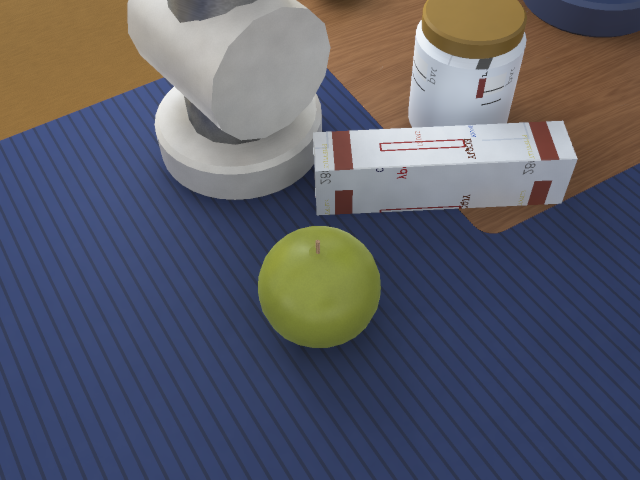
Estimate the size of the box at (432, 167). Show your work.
True span ≈ 18.1 cm
Edges: (314, 173), (576, 161)
Apparent span = √((576 − 314)² + (173 − 161)²) = 262 px
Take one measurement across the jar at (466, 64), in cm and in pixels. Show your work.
True span ≈ 7.7 cm
Edges: (413, 64), (520, 64)
Apparent span = 520 − 413 = 107 px
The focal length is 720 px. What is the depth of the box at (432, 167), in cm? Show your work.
Distance = focal length × true span / apparent span = 720 × 18.1 / 262 = 49.7 cm
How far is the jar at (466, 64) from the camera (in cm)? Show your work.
Distance = focal length × true span / apparent span = 720 × 7.7 / 107 = 51.8 cm
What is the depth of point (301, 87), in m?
0.501
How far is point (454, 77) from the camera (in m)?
0.509
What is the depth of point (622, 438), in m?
0.418
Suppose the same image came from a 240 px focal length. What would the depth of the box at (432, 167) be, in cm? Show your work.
Distance = focal length × true span / apparent span = 240 × 18.1 / 262 = 16.6 cm
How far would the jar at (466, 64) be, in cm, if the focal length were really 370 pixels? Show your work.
Distance = focal length × true span / apparent span = 370 × 7.7 / 107 = 26.6 cm
